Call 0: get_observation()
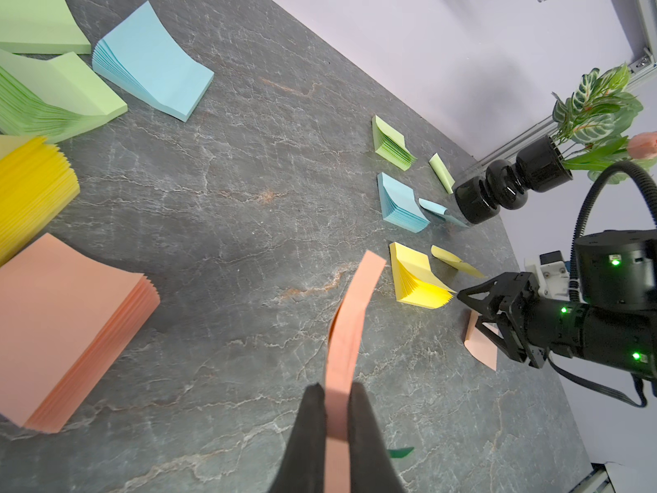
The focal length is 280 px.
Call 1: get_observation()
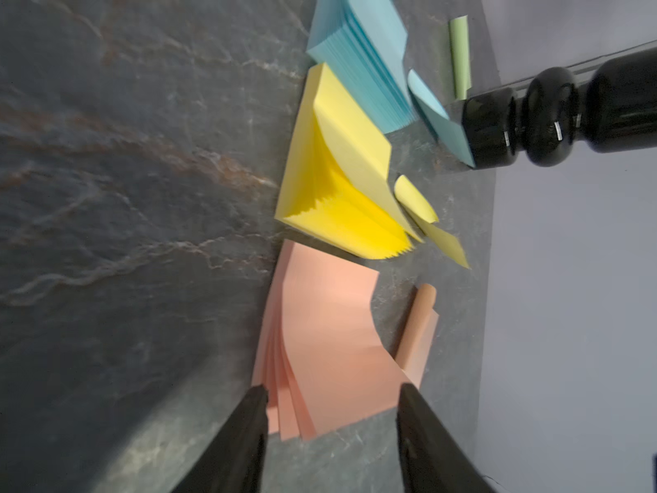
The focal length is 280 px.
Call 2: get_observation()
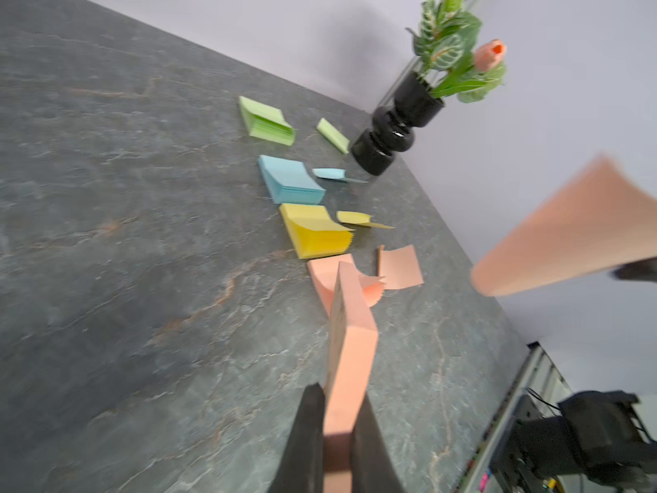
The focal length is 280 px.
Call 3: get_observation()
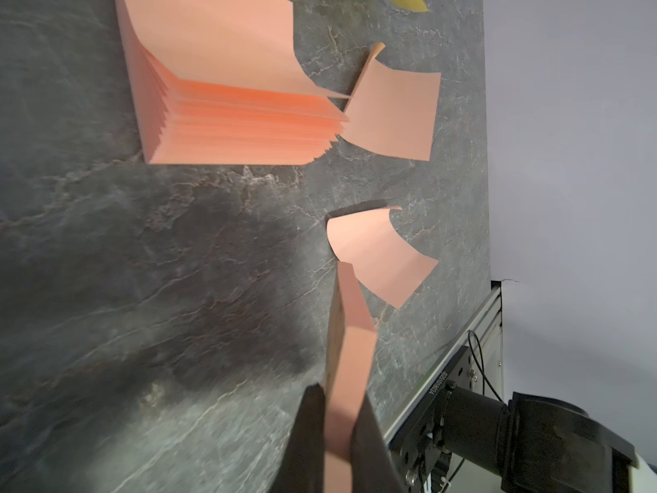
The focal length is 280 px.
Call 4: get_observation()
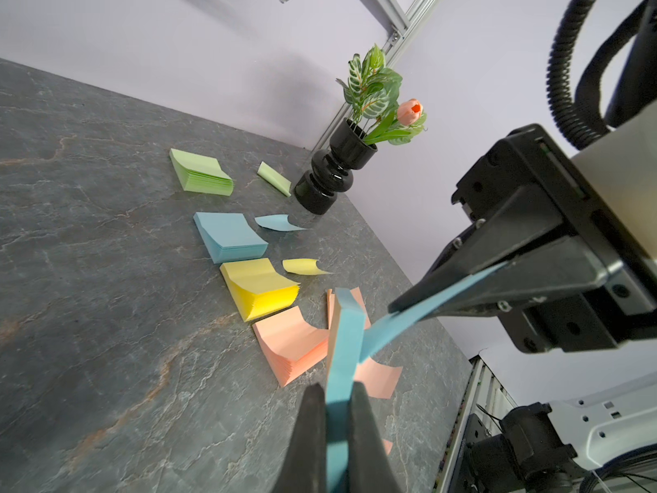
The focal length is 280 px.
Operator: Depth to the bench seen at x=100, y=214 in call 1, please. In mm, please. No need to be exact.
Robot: 81 mm.
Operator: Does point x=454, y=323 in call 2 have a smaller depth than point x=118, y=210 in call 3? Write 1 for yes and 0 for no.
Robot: 0
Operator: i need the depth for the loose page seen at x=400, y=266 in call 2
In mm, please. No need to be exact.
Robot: 434 mm.
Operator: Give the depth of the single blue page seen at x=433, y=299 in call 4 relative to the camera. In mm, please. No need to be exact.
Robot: 106 mm.
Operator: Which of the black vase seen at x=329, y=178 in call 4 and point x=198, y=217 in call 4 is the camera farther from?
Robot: The black vase seen at x=329, y=178 in call 4.
